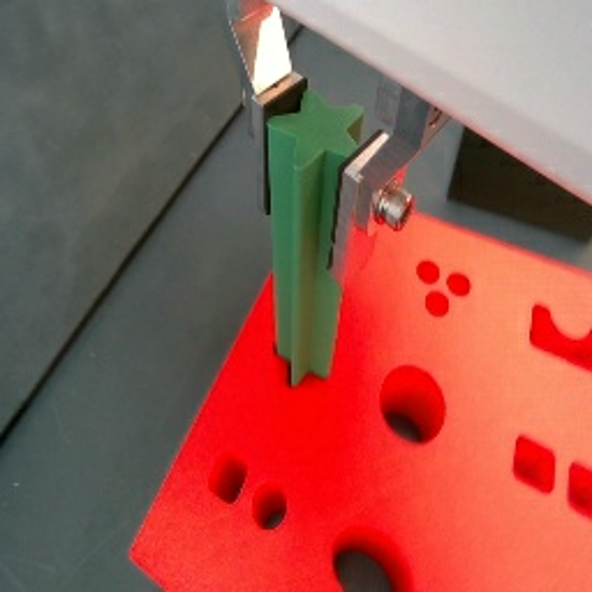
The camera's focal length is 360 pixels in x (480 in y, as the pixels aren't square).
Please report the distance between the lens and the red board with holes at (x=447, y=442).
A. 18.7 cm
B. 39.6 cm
A.

